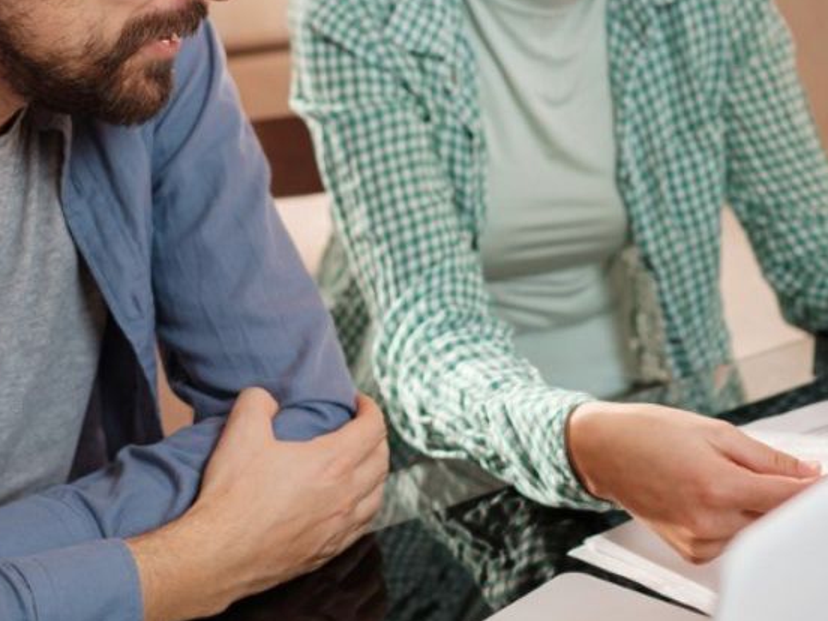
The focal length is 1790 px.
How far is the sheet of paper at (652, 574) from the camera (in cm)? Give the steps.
Endpoints: (570, 550), (714, 611)
Real size ≈ 9.1 cm
Apparent size = √((714 - 570)² + (611 - 550)²) = 156 px
Depth = focal length × real size / apparent size = 1790 × 9.1 / 156 = 104.4 cm
